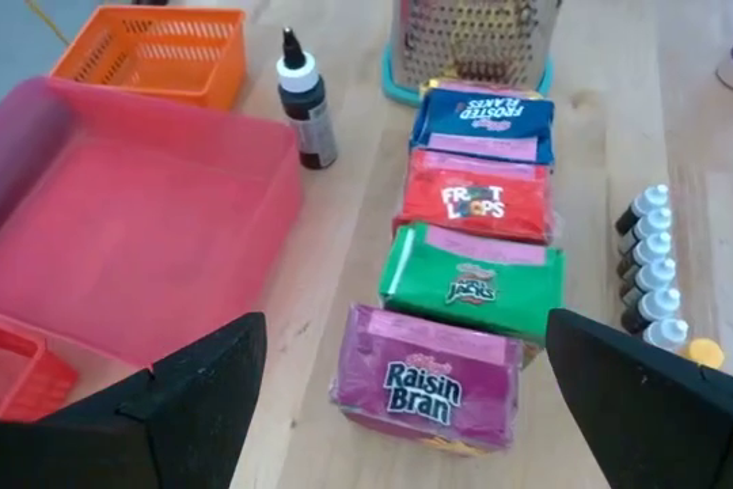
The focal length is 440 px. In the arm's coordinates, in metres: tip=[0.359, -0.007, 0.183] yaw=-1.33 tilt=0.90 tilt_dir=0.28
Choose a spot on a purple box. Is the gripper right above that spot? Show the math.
Purple box: pixel (424, 386)
Going straight down, the gripper lands at: (398, 391)
Offset right in the picture ~ 0.011 m
Offset up in the picture ~ 0.001 m
Picture right, in the arm's axes = (cos(yaw), sin(yaw)) = (cos(-1.33), sin(-1.33)) = (0.238, -0.971)
Picture up, in the arm's axes = (-sin(yaw), cos(yaw)) = (0.971, 0.238)
Move = offset right * picture right + offset up * picture up = 0.011 * (0.238, -0.971) + 0.001 * (0.971, 0.238) = (0.004, -0.010) m
Goal = tip + move = (0.359, -0.007) + (0.004, -0.010) = (0.363, -0.017) m
Length of the move = sqrt(0.004**2 + (-0.010)**2) = 0.011 m
Lined up (within 0.02 m)? 0.011 < 0.02, so yes
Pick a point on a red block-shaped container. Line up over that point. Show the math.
Red block-shaped container: pixel (117, 196)
Going straight down, the gripper lands at: (398, 391)
Offset right in the picture ~ -0.231 m
Offset up in the picture ~ 0.195 m
Picture right, in the arm's axes = (cos(yaw), sin(yaw)) = (cos(-1.33), sin(-1.33)) = (0.238, -0.971)
Picture up, in the arm's axes = (-sin(yaw), cos(yaw)) = (0.971, 0.238)
Move = offset right * picture right + offset up * picture up = -0.231 * (0.238, -0.971) + 0.195 * (0.971, 0.238) = (0.134, 0.271) m
Goal = tip + move = (0.359, -0.007) + (0.134, 0.271) = (0.493, 0.264) m
Length of the move = sqrt(0.134**2 + 0.271**2) = 0.302 m
Lined up before the move (within 0.02 m)? 0.302 >= 0.02, so no
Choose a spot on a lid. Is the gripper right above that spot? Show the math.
Lid: pixel (702, 351)
Going straight down, the gripper lands at: (398, 391)
Offset right in the picture ~ 0.157 m
Offset up in the picture ~ 0.030 m
Picture right, in the arm's axes = (cos(yaw), sin(yaw)) = (cos(-1.33), sin(-1.33)) = (0.238, -0.971)
Picture up, in the arm's axes = (-sin(yaw), cos(yaw)) = (0.971, 0.238)
Move = offset right * picture right + offset up * picture up = 0.157 * (0.238, -0.971) + 0.030 * (0.971, 0.238) = (0.066, -0.145) m
Goal = tip + move = (0.359, -0.007) + (0.066, -0.145) = (0.425, -0.152) m
Length of the move = sqrt(0.066**2 + (-0.145)**2) = 0.159 m
Lined up (within 0.02 m)? 0.159 >= 0.02, so no
